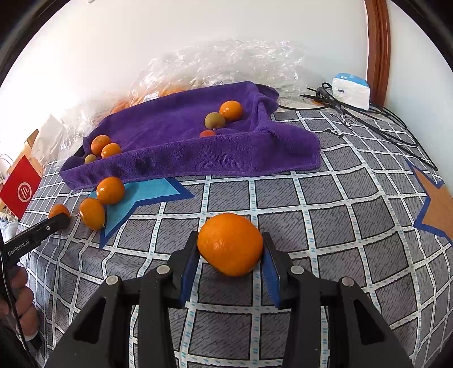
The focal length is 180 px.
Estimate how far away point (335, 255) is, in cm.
10.5
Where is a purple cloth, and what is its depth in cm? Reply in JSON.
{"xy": [156, 133], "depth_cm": 25.3}
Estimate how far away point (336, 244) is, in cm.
11.0
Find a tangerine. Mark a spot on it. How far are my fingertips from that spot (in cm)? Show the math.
Where the fingertips would meet: at (231, 241), depth ≈ 12.9 cm
Tangerine: at (230, 243), depth ≈ 9.2 cm
Ahead = object depth - fingertip depth = 9.2 - 12.9 = -3.7 cm
Right of the fingertips ≈ -0.1 cm
Down from the fingertips ≈ -1.0 cm
Total distance = sqrt(ahead^2 + right^2 + down^2) = sqrt((-3.7)^2 + (-0.1)^2 + (-1.0)^2) = 3.8 cm
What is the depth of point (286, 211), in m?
0.136
